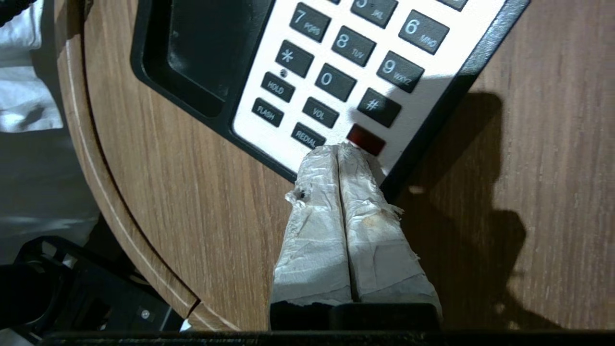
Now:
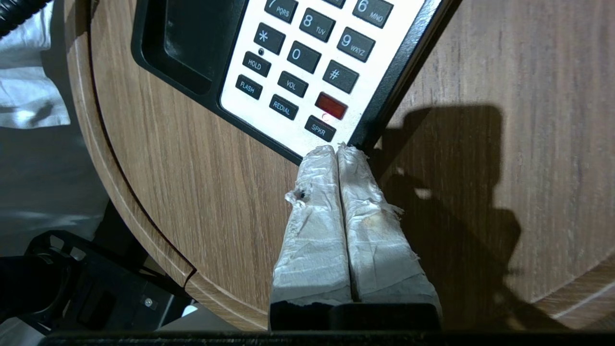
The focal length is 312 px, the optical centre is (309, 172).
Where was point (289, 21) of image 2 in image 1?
[319, 40]
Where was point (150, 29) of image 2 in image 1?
[152, 40]
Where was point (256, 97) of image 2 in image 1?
[276, 124]
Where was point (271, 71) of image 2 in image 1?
[295, 97]
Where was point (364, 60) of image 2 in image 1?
[409, 91]
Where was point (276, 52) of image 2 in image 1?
[302, 75]
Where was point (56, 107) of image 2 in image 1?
[47, 110]
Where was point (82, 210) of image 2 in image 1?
[76, 214]
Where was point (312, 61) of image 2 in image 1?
[345, 88]
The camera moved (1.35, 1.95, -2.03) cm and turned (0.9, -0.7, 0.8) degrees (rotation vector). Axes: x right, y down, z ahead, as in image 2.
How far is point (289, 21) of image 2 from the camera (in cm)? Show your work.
Same point in image 1: (319, 40)
Lens distortion: small
With the camera's turn undone = (319, 40) rotated by (-0.9, 0.7, -0.8) degrees = (321, 46)
Disparity in x = 321 - 289 = 32 px
Pixels from centre = 321 - 309 = 12 px
Depth = (focal length × move right - pixels from centre × move ahead) / disparity = (312 × 1.35 - 12 × (-2.03)) / 32 = (421.2 - (-24.36)) / 32 = 445.56 / 32 = 13.9 cm
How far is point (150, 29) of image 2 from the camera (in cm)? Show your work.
Same point in image 1: (152, 40)
Lens distortion: small
With the camera's turn undone = (152, 40) rotated by (-0.9, 0.7, -0.8) degrees = (156, 49)
Disparity in y = 49 - 29 = 20 px
Pixels from centre = 49 - 172 = -123 px
Depth = (focal length × move down - pixels from centre × move ahead) / disparity = (312 × 1.95 - (-123) × (-2.03)) / 20 = (608.4 - 249.69) / 20 = 358.71 / 20 = 17.9 cm
